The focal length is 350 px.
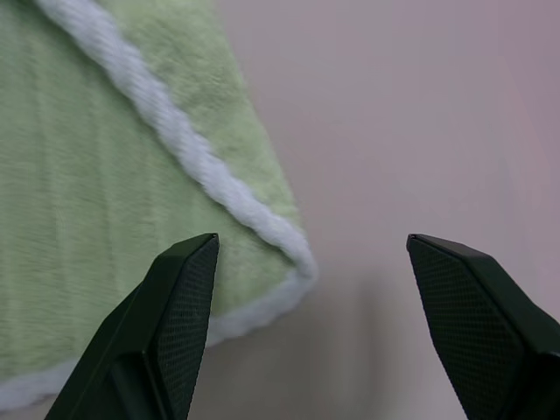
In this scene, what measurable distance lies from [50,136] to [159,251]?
0.044m

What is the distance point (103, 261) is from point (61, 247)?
0.46 inches

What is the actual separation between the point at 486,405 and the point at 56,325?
105 mm

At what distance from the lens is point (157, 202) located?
4.20 inches

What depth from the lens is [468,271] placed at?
0.234 ft

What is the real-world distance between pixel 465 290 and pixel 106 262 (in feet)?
0.309

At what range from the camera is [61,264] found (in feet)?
0.314

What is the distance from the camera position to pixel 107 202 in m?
0.102

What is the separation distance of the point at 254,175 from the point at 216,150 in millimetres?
15

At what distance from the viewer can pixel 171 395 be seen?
0.204 ft

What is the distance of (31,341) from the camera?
91 mm

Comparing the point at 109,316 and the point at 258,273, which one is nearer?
the point at 109,316

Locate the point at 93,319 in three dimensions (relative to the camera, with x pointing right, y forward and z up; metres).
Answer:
(-0.052, 0.098, -0.032)

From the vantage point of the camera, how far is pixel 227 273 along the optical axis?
0.113 m

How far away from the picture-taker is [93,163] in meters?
0.101

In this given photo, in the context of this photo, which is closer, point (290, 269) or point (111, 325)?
point (111, 325)

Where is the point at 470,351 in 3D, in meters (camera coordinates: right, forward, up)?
(0.040, 0.070, -0.029)

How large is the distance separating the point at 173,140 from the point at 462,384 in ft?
0.319

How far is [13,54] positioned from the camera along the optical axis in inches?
3.54

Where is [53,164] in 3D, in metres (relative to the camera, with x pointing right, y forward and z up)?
(-0.062, 0.096, 0.013)

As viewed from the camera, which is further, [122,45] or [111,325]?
[122,45]
